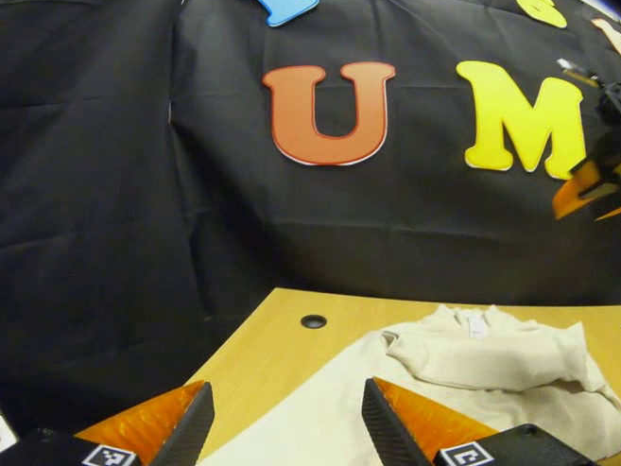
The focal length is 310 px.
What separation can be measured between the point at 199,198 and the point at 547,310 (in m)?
0.959

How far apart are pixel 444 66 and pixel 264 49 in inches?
17.97

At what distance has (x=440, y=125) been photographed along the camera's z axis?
1.864ft

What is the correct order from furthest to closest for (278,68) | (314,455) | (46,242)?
(278,68) → (46,242) → (314,455)

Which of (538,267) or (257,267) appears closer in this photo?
(538,267)

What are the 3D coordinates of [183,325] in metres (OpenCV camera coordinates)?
(-0.374, 0.306, 0.796)

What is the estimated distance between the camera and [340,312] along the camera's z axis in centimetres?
61.8

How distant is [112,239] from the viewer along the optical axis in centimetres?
62.8

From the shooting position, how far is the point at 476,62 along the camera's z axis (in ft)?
1.639

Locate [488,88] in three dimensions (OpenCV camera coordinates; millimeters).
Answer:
(387, -366, 503)

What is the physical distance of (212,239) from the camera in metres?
0.795

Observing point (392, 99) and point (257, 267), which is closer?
point (392, 99)

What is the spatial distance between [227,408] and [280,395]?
3.02 inches

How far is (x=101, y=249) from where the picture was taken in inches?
23.88

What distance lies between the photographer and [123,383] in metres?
0.638

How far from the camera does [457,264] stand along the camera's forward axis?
2.027ft

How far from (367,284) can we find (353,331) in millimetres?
181

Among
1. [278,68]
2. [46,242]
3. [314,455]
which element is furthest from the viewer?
[278,68]

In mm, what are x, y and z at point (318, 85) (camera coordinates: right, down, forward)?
(23, -400, 643)

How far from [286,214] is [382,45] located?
0.533 m

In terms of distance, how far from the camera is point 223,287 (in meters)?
0.834

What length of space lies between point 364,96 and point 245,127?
296 mm

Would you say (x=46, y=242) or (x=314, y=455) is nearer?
(x=314, y=455)
